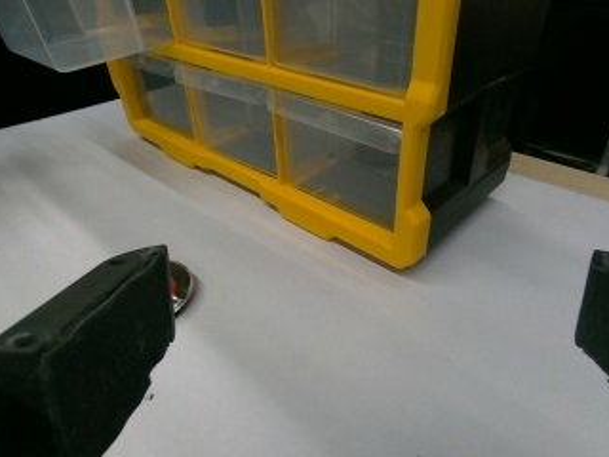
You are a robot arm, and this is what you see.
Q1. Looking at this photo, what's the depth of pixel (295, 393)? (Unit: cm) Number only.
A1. 21.8

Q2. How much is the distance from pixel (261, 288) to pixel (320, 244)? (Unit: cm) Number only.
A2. 6.1

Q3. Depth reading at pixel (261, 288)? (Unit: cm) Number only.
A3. 28.3

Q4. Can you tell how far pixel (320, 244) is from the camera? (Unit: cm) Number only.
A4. 31.7

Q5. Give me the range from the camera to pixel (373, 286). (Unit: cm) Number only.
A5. 27.6

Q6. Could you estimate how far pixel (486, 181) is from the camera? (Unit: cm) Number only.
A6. 31.3

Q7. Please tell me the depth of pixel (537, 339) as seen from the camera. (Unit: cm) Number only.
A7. 23.2

